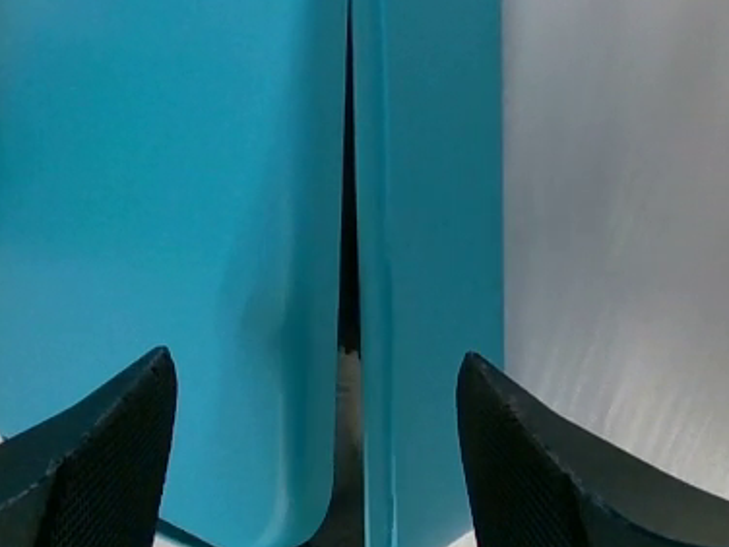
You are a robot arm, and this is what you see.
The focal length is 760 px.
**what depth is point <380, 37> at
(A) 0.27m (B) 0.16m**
B

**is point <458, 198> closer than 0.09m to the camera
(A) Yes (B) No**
B

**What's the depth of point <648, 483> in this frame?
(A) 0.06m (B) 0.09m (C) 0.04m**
B

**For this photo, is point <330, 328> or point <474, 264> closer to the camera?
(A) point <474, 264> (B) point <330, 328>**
B

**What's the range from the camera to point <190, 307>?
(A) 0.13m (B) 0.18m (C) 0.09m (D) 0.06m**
B

